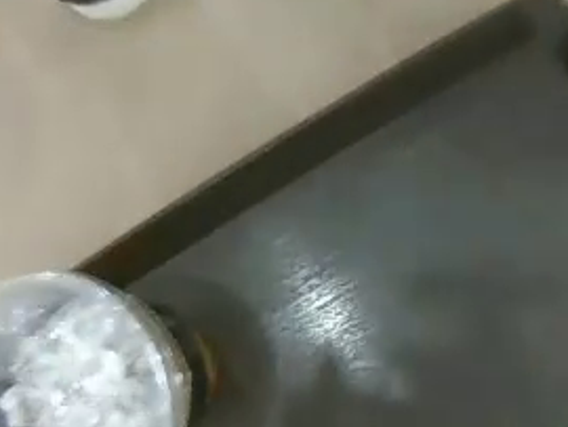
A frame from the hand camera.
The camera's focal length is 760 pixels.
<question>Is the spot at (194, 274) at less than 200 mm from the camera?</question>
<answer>Nope</answer>
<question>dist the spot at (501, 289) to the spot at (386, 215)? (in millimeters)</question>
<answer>~72 mm</answer>
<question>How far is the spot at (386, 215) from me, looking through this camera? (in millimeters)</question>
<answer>~394 mm</answer>
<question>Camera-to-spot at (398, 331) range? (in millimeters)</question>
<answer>~387 mm</answer>
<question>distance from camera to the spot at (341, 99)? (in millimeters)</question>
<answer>~374 mm</answer>
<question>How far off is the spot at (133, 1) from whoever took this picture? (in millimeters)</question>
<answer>~418 mm</answer>
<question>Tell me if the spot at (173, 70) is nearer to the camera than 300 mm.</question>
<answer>Nope</answer>
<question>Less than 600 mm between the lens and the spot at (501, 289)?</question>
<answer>Yep</answer>
